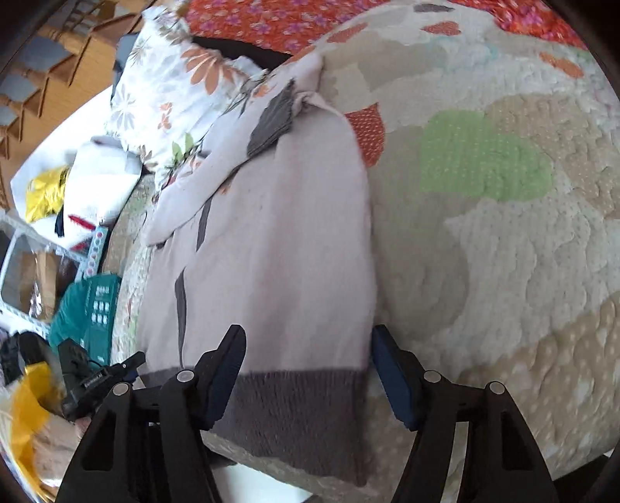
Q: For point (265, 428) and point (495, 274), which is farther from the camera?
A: Point (265, 428)
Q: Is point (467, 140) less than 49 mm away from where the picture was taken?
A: Nope
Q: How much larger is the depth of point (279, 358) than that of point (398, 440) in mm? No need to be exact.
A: 44 mm
